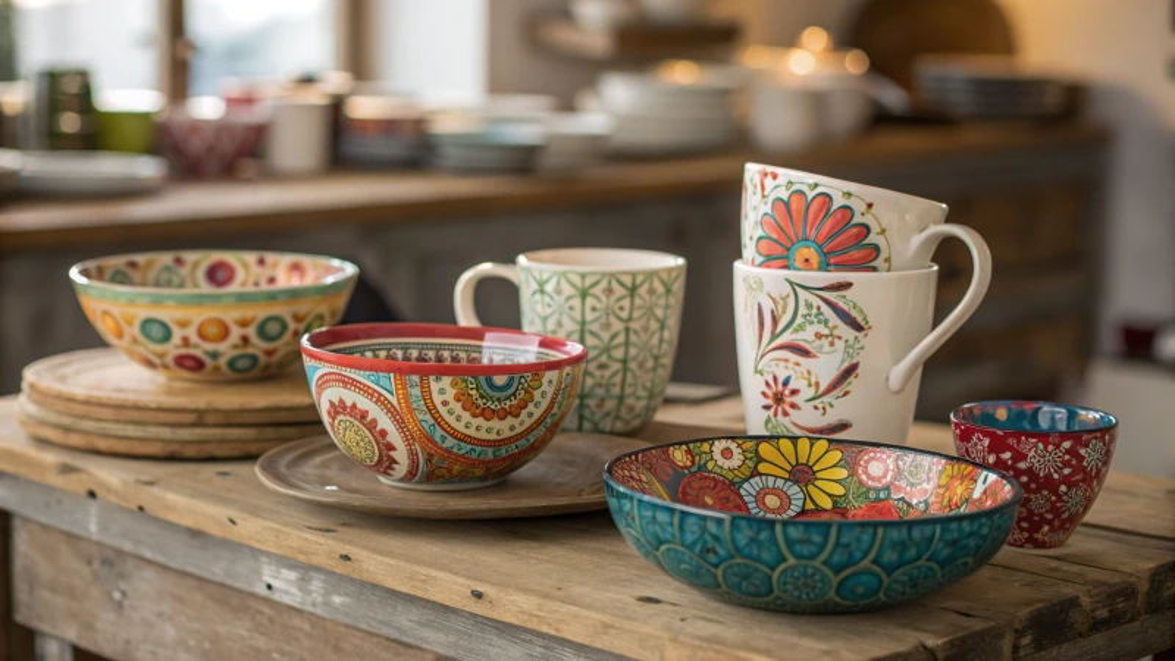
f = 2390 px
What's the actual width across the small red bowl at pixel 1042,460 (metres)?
~0.08 m.

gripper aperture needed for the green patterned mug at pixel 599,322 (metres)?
~0.11 m.

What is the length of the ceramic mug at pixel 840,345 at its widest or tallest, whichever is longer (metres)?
~0.13 m.

